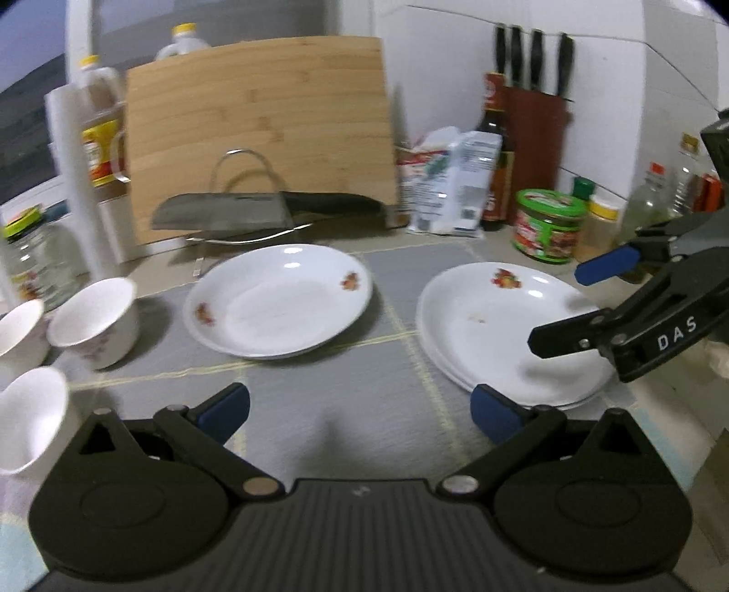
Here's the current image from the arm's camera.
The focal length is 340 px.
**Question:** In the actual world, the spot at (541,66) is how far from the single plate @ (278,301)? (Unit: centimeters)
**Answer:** roughly 55.7 cm

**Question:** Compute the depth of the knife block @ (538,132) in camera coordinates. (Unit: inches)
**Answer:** roughly 16.5 in

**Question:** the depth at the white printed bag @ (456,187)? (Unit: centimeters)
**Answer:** roughly 43.8 cm

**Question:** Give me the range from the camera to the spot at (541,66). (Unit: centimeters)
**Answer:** roughly 40.5 cm

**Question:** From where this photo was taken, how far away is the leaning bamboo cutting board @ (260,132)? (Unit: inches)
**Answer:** roughly 14.6 in

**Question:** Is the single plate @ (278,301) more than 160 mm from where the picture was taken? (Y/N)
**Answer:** Y

